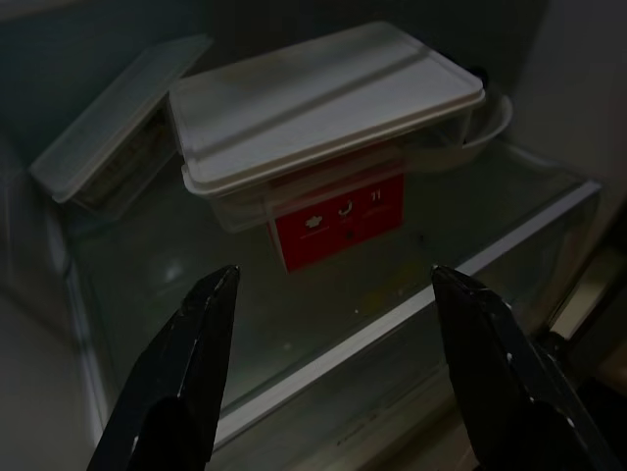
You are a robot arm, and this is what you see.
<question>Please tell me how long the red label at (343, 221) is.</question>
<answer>109 mm</answer>
